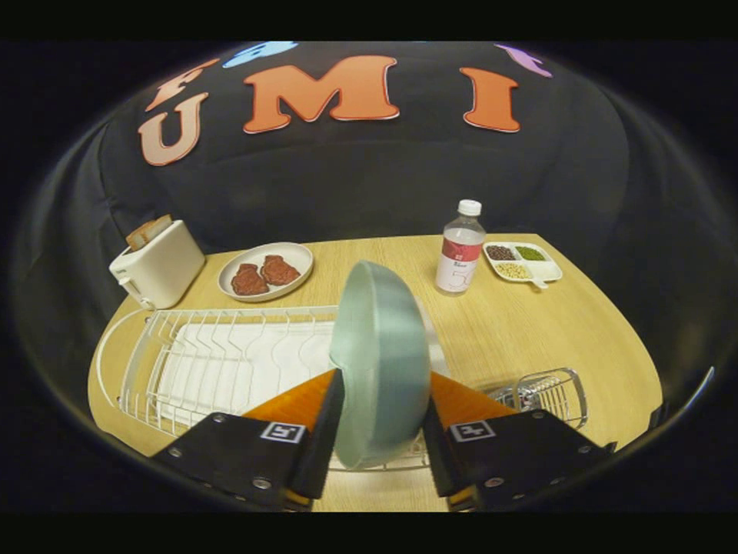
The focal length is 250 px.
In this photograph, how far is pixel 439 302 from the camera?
0.404 meters

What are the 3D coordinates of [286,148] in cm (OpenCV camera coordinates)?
(-20.1, -35.9, 51.6)

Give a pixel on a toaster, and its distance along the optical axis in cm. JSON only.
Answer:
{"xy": [158, 265], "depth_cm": 36.7}

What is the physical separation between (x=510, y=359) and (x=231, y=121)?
0.806m

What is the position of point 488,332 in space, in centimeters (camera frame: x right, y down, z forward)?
(17.9, 9.4, 33.9)

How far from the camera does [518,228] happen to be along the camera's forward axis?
25.53 inches

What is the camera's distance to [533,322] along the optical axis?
343 mm

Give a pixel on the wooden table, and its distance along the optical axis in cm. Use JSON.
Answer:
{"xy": [549, 322], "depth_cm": 33.6}

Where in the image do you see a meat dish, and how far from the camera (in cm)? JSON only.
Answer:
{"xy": [264, 270], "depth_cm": 48.0}

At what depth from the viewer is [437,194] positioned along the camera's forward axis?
1.969ft

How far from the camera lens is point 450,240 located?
348mm

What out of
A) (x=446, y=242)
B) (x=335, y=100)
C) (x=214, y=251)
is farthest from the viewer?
(x=214, y=251)

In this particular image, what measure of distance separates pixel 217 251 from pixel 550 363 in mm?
892

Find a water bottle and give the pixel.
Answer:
(460, 248)

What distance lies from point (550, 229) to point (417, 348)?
0.791 m

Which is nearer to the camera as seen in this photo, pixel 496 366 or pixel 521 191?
pixel 496 366

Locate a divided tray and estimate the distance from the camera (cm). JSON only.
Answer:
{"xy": [523, 262], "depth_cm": 45.4}

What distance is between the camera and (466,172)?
0.555 meters

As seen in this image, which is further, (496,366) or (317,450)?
(496,366)

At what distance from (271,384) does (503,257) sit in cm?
49.8

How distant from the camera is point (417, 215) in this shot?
0.641 metres

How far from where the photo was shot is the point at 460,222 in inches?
13.10
